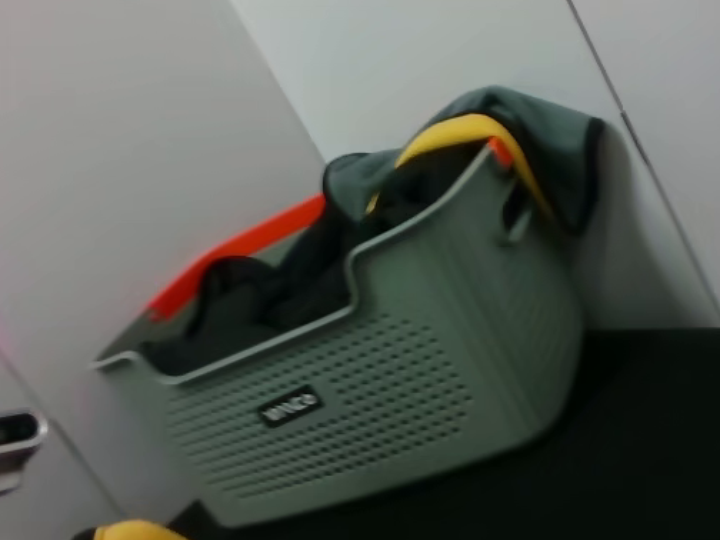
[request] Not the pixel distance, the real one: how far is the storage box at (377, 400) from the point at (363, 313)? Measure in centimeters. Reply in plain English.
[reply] A string stretched from the storage box at (377, 400) to the point at (363, 313) would measure 7.4 centimetres.
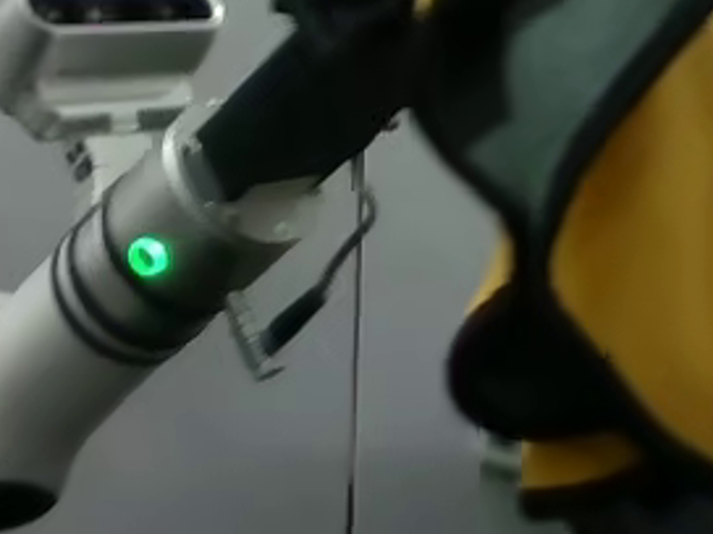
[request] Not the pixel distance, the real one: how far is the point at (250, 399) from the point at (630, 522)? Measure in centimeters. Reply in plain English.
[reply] A string stretched from the point at (250, 399) to the point at (630, 522) would measure 23.2 centimetres.
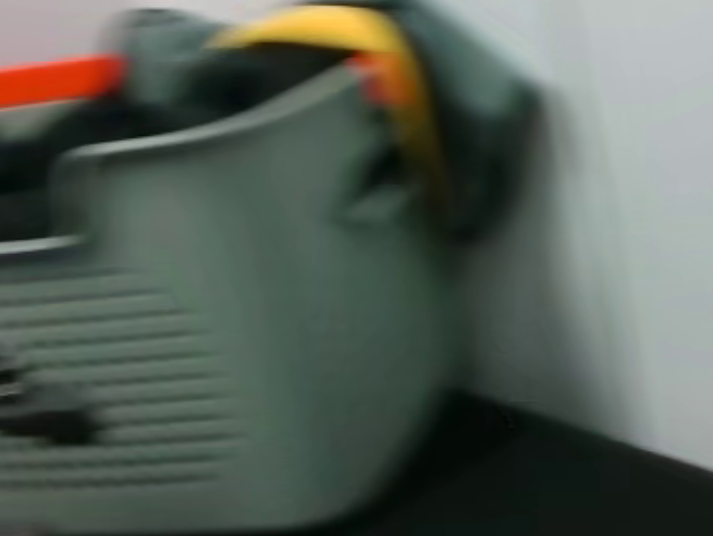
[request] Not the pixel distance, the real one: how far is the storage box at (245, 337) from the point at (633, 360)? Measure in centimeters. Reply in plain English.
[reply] A string stretched from the storage box at (245, 337) to the point at (633, 360) would measure 21.4 centimetres.
